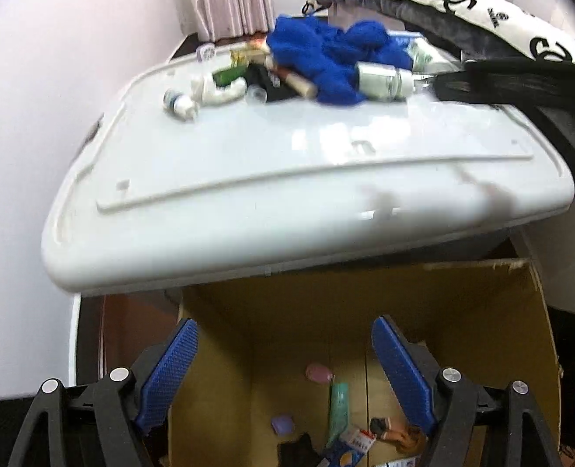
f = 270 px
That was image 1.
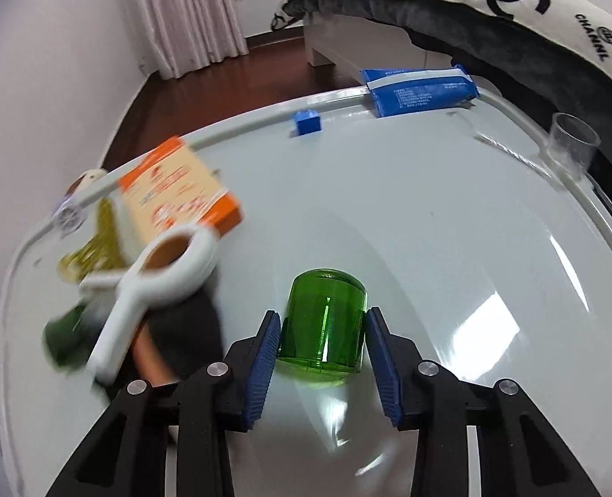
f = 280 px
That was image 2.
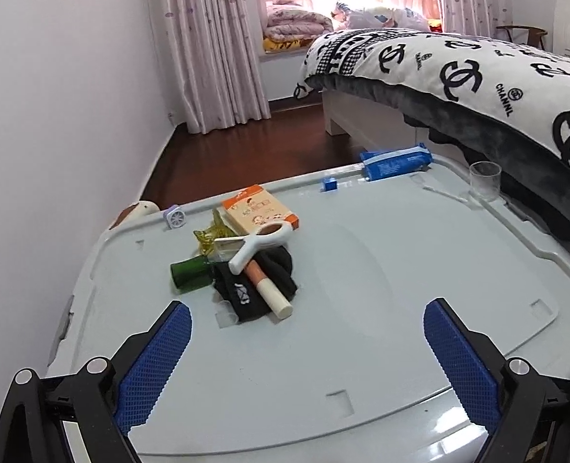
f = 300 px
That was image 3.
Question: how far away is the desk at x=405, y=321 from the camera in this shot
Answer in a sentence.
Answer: The camera is separated from the desk at x=405, y=321 by 256 millimeters.

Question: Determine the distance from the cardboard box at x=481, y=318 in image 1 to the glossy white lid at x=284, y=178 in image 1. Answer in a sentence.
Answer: The distance of the cardboard box at x=481, y=318 in image 1 from the glossy white lid at x=284, y=178 in image 1 is about 320 millimeters.

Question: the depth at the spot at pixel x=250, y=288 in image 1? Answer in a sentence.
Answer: The camera is separated from the spot at pixel x=250, y=288 in image 1 by 235 millimeters.

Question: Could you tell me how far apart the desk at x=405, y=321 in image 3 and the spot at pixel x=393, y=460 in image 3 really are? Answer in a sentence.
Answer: The desk at x=405, y=321 in image 3 and the spot at pixel x=393, y=460 in image 3 are 132 millimeters apart.

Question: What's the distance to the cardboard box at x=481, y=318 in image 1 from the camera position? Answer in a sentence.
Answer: The cardboard box at x=481, y=318 in image 1 sits 286 millimeters from the camera.

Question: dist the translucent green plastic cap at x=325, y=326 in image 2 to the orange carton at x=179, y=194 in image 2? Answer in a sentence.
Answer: The translucent green plastic cap at x=325, y=326 in image 2 and the orange carton at x=179, y=194 in image 2 are 126 millimeters apart.

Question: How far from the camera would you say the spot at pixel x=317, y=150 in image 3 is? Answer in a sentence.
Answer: The depth of the spot at pixel x=317, y=150 in image 3 is 1465 millimeters.

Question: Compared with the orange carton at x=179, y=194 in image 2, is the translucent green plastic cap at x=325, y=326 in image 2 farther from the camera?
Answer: no

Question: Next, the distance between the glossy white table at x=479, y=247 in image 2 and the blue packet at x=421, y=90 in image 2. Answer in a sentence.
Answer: As the crow flies, the glossy white table at x=479, y=247 in image 2 to the blue packet at x=421, y=90 in image 2 is 158 millimeters.

